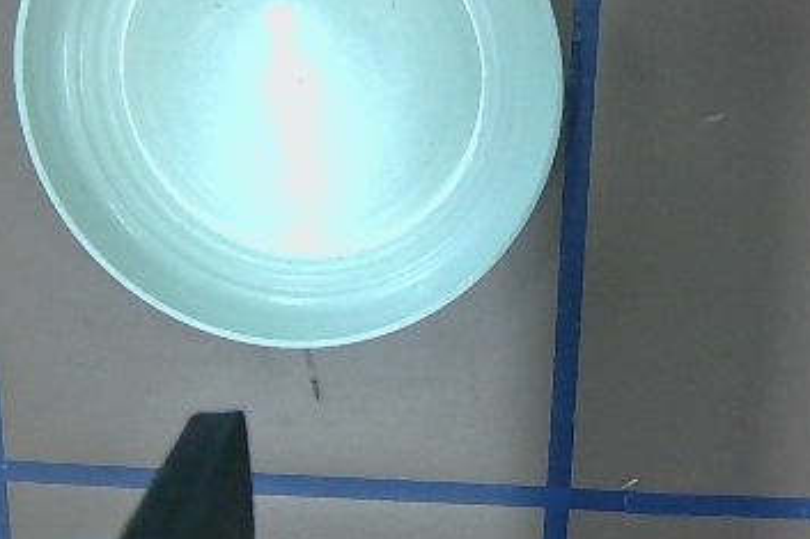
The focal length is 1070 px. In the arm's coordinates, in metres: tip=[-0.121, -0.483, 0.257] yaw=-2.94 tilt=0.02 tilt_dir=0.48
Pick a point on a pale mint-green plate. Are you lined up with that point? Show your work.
Pale mint-green plate: pixel (287, 53)
Where the gripper would land: (551, 148)
Error right in the image ≈ -0.098 m
Error up in the image ≈ 0.032 m
Image right, in the arm's axes = (cos(yaw), sin(yaw)) = (cos(-2.94), sin(-2.94)) = (-0.980, -0.200)
Image up, in the arm's axes = (-sin(yaw), cos(yaw)) = (0.200, -0.980)
Move = error right * image right + error up * image up = -0.098 * (-0.980, -0.200) + 0.032 * (0.200, -0.980) = (0.102, -0.012) m
Target = tip + move = (-0.121, -0.483) + (0.102, -0.012) = (-0.019, -0.495) m
Length of the move = sqrt(0.102^2 + (-0.012)^2) = 0.103 m
Lined up (within 0.02 m)? 0.103 >= 0.02, so no
